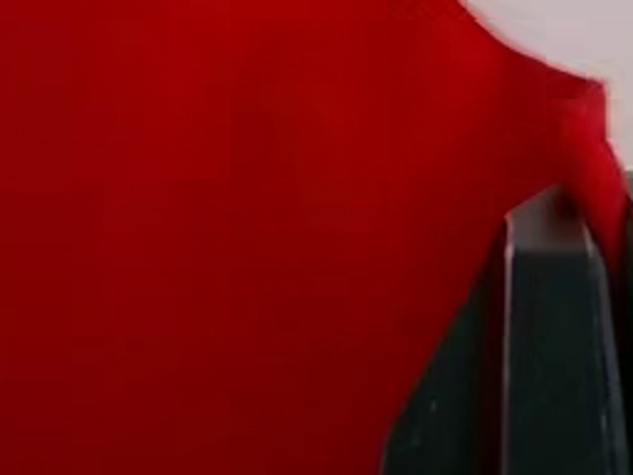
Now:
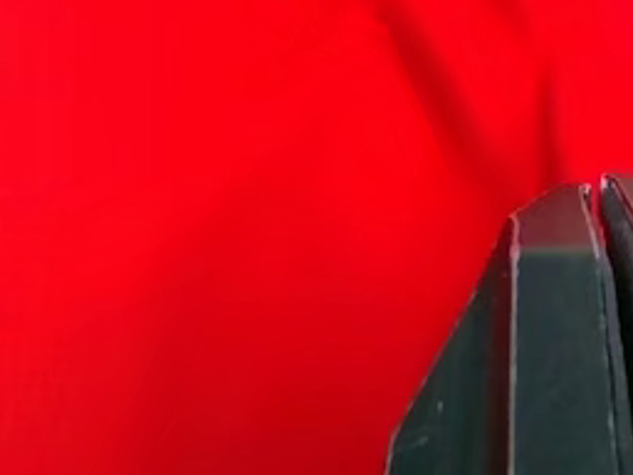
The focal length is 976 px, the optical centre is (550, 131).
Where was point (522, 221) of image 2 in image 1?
on the gripper
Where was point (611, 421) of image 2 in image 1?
on the gripper
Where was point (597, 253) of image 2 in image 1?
on the gripper
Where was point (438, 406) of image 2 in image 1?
on the gripper
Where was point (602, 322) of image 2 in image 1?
on the gripper
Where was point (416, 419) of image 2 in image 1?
on the gripper
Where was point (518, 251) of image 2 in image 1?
on the gripper
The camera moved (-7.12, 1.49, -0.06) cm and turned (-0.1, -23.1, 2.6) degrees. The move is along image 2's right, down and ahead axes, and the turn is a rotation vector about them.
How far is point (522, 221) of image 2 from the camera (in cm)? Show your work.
Same point in image 1: it moves with the camera, so can't triangulate
Depth ~ 7.8 cm
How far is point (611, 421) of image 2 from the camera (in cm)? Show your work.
Same point in image 1: it moves with the camera, so can't triangulate
Depth ~ 6.1 cm
